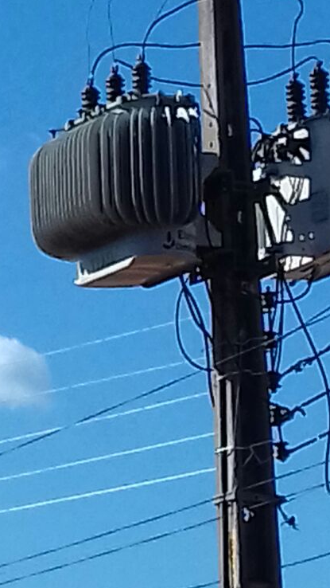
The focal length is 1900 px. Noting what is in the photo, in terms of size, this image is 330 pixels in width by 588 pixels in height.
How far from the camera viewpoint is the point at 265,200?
10612 millimetres

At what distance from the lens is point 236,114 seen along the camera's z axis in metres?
10.6

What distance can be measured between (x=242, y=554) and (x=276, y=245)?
80.4 inches

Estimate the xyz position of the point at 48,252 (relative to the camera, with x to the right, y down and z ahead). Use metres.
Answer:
(-0.65, -0.23, 10.59)

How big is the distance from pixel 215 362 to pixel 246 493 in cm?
80

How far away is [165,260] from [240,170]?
2.49ft

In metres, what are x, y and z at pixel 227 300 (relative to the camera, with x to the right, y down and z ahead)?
(0.33, 0.04, 10.23)

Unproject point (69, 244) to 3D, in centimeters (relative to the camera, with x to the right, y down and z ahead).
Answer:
(-52, -27, 1046)

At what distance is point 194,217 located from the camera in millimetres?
10227

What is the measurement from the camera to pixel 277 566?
31.1 ft

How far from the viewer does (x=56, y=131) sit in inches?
422

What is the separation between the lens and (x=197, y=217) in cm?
1031

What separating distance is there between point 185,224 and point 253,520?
169cm

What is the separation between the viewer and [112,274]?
33.9ft

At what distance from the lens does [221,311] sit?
33.4 ft

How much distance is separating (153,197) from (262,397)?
1190 millimetres

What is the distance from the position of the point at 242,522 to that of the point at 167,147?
2051 millimetres

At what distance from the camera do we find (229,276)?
10293 millimetres
